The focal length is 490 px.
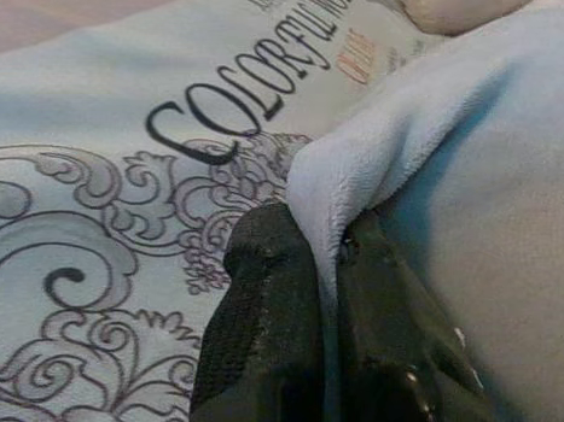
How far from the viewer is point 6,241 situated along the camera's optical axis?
0.189 m

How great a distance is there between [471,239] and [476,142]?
2.0 cm

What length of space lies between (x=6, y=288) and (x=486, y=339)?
163 mm

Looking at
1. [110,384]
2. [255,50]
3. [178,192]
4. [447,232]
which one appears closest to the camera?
[447,232]

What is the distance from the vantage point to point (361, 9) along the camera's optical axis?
690mm

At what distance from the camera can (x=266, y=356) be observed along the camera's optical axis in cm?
6.2

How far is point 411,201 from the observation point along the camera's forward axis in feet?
0.317

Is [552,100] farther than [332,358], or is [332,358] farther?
[552,100]

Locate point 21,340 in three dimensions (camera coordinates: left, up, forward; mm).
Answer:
(89, -44, 167)

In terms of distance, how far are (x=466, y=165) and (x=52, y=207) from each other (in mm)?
176

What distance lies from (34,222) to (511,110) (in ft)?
0.594

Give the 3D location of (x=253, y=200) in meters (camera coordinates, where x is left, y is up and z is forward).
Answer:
(0.017, 0.006, 0.280)

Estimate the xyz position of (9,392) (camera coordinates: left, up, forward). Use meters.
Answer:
(0.086, -0.057, 0.155)

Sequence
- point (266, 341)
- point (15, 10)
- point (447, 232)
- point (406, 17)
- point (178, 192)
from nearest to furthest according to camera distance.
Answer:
point (266, 341) < point (447, 232) < point (178, 192) < point (15, 10) < point (406, 17)

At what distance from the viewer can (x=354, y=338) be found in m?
0.065

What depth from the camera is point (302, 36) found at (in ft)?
1.655

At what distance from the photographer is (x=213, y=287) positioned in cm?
22.3

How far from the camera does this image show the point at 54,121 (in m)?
0.247

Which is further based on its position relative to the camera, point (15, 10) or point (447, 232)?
point (15, 10)

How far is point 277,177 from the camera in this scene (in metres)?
0.307

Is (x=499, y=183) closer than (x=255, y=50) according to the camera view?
Yes

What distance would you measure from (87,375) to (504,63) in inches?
6.24

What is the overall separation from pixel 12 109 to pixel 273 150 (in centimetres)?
15.5
